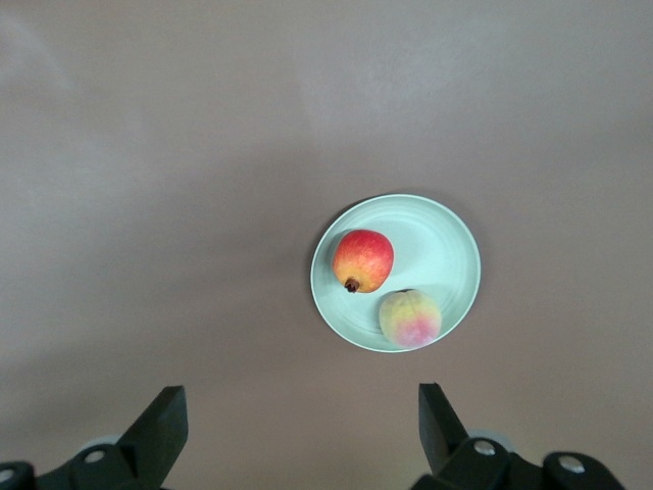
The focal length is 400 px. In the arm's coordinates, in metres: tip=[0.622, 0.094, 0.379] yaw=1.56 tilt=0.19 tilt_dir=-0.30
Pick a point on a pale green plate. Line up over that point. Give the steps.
Pale green plate: at (436, 250)
Spot straight below the gripper: (332, 209)
Offset right in the picture: about 0.139 m
Offset up in the picture: about -0.057 m
Picture right, in the arm's axes = (cos(yaw), sin(yaw)) = (cos(1.56), sin(1.56)) = (0.011, 1.000)
Picture up, in the arm's axes = (-sin(yaw), cos(yaw)) = (-1.000, 0.011)
Move = offset right * picture right + offset up * picture up = 0.139 * (0.011, 1.000) + (-0.057) * (-1.000, 0.011) = (0.059, 0.138) m
Goal = tip + move = (0.622, 0.094) + (0.059, 0.138) = (0.681, 0.232) m
Length of the move = sqrt(0.059^2 + 0.138^2) = 0.150 m
Lined up already (within 0.02 m)? 0.150 >= 0.02, so no
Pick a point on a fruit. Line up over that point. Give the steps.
Fruit: at (363, 259)
Spot straight below the gripper: (332, 209)
Offset right in the picture: about 0.037 m
Offset up in the picture: about -0.044 m
Picture right, in the arm's axes = (cos(yaw), sin(yaw)) = (cos(1.56), sin(1.56)) = (0.011, 1.000)
Picture up, in the arm's axes = (-sin(yaw), cos(yaw)) = (-1.000, 0.011)
Move = offset right * picture right + offset up * picture up = 0.037 * (0.011, 1.000) + (-0.044) * (-1.000, 0.011) = (0.044, 0.037) m
Goal = tip + move = (0.622, 0.094) + (0.044, 0.037) = (0.666, 0.131) m
Length of the move = sqrt(0.044^2 + 0.037^2) = 0.057 m
Lined up already (within 0.02 m)? 0.057 >= 0.02, so no
